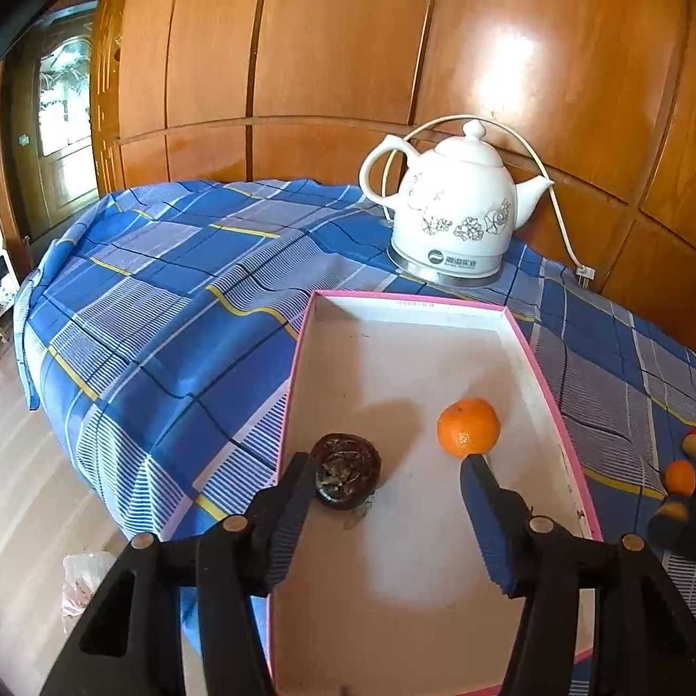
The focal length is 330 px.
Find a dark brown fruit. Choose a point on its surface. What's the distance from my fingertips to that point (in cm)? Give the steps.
Where the fingertips would meet: pixel (385, 458), depth ≈ 13.1 cm
Dark brown fruit: pixel (346, 470), depth ≈ 17.5 cm
Forward = object depth - fingertip depth = 17.5 - 13.1 = 4.4 cm
Right of the fingertips ≈ -2.2 cm
Down from the fingertips ≈ 1.8 cm
Straight-line distance = sqrt(forward^2 + right^2 + down^2) = sqrt(4.4^2 + (-2.2)^2 + 1.8^2) = 5.2 cm
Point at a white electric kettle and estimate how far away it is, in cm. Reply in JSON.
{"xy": [456, 213], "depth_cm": 31.4}
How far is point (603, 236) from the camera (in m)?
0.413
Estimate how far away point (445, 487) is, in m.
0.198
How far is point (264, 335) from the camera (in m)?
0.255
